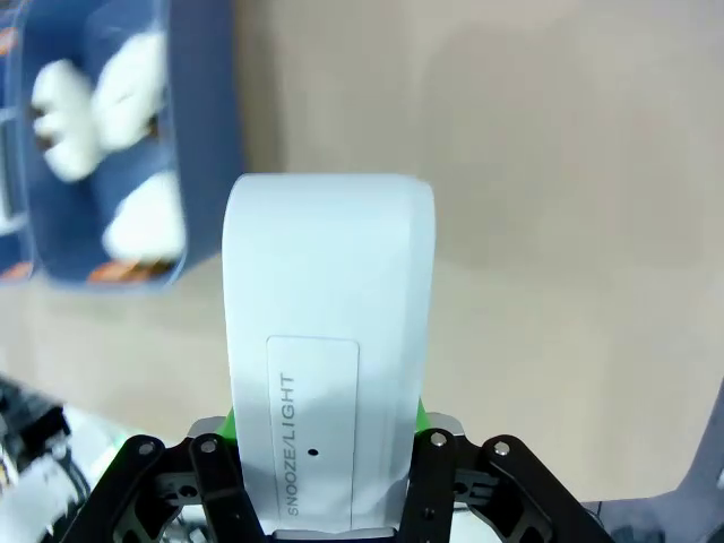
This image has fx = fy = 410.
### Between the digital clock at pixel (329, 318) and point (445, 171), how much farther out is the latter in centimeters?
Roughly 18.0 cm

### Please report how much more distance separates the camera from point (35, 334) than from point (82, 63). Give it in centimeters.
Roughly 17.1 cm

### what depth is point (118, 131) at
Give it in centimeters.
Roughly 26.9 cm

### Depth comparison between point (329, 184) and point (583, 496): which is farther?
Point (583, 496)

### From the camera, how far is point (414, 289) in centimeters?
Roughly 8.5 cm

